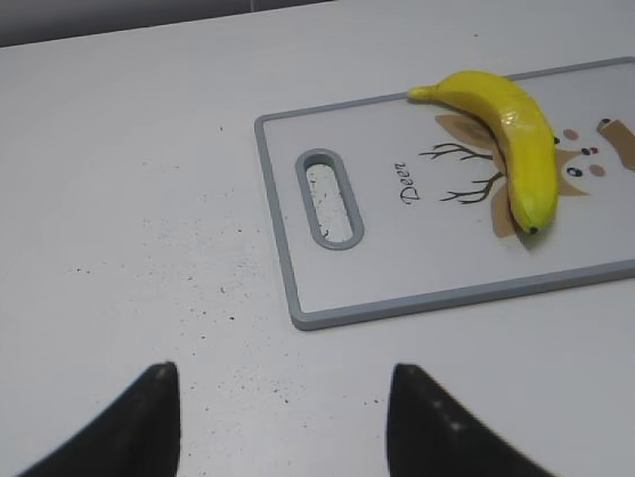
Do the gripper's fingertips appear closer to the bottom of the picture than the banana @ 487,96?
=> yes
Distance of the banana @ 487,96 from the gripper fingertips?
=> 41.5cm
